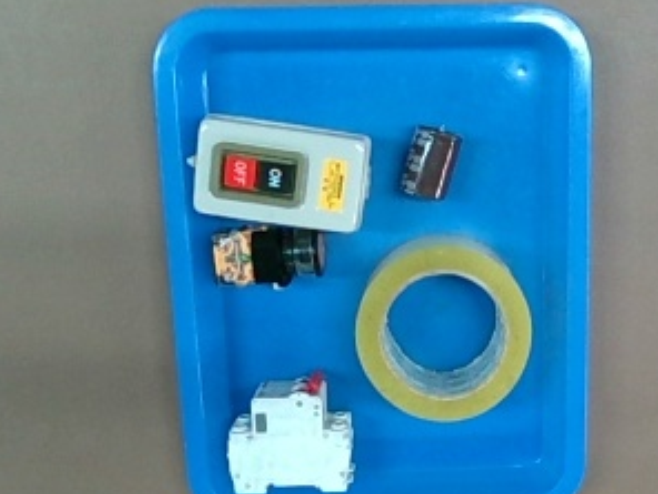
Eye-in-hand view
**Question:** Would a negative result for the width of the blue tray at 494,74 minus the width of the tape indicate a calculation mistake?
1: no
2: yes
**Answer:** 2: yes

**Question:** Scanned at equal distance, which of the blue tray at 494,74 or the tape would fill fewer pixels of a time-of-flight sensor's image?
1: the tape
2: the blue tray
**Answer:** 1: the tape

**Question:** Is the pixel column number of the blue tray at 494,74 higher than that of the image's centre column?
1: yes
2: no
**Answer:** 1: yes

